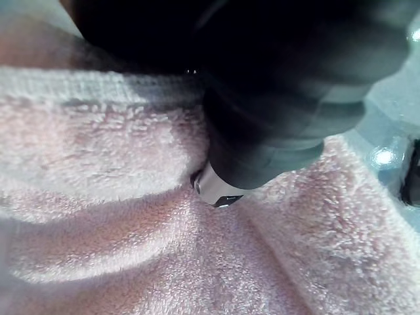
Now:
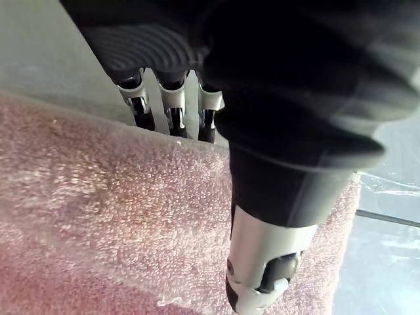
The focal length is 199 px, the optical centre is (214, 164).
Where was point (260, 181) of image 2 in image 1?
on the gripper
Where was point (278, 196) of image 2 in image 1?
on the gripper
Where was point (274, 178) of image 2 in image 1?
on the gripper
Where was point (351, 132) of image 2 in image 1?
on the gripper
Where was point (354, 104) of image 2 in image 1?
on the gripper
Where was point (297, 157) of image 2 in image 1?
on the gripper
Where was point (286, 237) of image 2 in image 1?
moved
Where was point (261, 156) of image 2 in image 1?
on the gripper
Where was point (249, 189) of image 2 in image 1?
on the gripper
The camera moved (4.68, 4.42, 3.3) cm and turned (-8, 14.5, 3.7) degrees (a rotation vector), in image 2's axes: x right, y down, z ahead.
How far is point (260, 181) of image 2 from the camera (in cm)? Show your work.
Match in image 1: it moves with the camera, so can't triangulate
Depth by eye ≈ 6.8 cm
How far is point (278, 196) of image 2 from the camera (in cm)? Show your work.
Match in image 1: it moves with the camera, so can't triangulate
Depth by eye ≈ 6.7 cm
